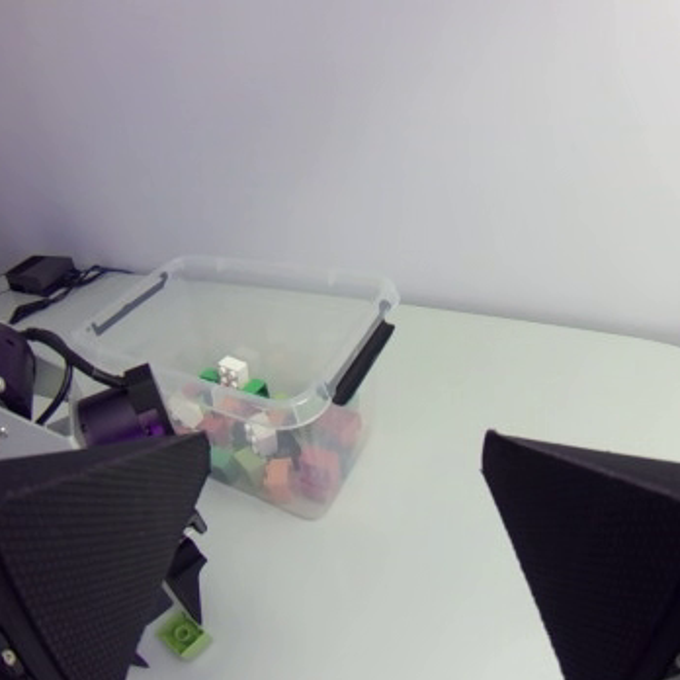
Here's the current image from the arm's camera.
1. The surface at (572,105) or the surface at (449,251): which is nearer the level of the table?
the surface at (449,251)
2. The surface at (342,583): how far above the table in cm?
~0.0 cm
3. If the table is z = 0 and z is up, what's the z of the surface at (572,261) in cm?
~9.9 cm
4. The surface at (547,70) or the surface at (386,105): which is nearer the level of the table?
the surface at (386,105)
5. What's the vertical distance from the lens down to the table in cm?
~36.4 cm
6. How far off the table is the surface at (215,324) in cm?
~9.6 cm
